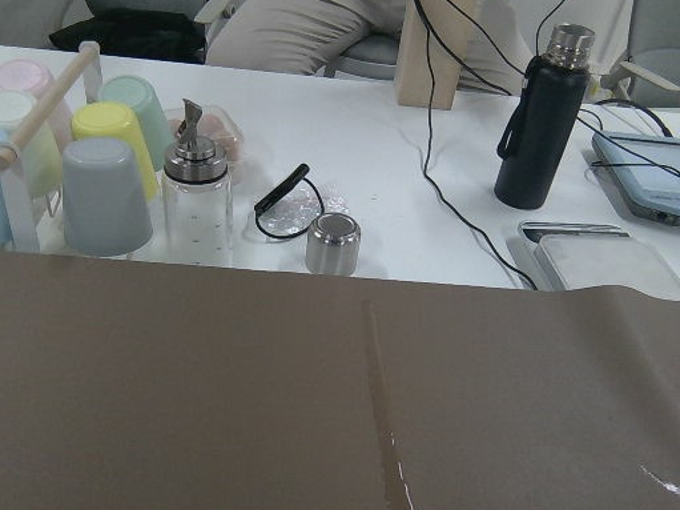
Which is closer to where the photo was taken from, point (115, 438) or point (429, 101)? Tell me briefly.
Point (115, 438).
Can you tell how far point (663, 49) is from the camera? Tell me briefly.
Looks like 1.909 m.
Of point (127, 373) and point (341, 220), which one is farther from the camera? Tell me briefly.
The more distant is point (341, 220).
